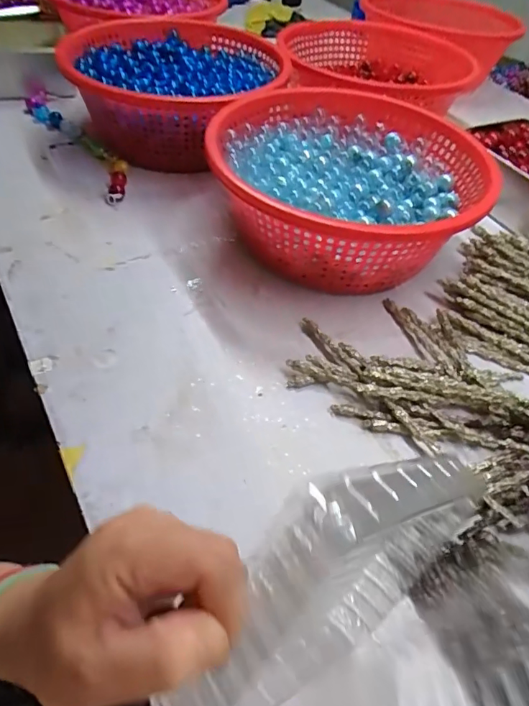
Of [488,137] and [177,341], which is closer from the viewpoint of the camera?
[177,341]

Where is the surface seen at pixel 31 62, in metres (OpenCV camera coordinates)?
(-0.397, -0.495, 0.829)

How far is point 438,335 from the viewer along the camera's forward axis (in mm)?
579

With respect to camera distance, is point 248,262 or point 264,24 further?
point 264,24

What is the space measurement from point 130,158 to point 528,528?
72.2 cm

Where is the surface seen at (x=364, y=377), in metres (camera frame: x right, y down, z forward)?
(0.104, 0.026, 0.504)

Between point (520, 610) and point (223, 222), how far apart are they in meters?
0.556

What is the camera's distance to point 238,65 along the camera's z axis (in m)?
0.872

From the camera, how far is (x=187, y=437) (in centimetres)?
47.2

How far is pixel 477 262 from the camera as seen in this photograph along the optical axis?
0.613m

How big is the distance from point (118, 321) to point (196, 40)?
64.6 cm

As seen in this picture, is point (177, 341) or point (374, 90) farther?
point (374, 90)

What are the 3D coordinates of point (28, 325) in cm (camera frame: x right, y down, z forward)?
(-26.4, -3.1, 54.3)

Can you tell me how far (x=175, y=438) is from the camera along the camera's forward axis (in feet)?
1.543

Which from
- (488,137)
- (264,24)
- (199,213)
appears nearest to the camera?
(199,213)

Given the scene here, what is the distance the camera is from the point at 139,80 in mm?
826

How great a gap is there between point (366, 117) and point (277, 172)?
21.3 cm

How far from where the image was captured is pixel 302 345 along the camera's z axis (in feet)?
1.841

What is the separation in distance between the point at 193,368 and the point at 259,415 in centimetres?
9.0

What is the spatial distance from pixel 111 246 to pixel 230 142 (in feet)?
0.682

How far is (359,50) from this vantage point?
3.366 feet

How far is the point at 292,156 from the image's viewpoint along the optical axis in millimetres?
673

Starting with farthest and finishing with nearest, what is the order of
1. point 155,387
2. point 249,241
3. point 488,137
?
point 488,137 > point 249,241 > point 155,387
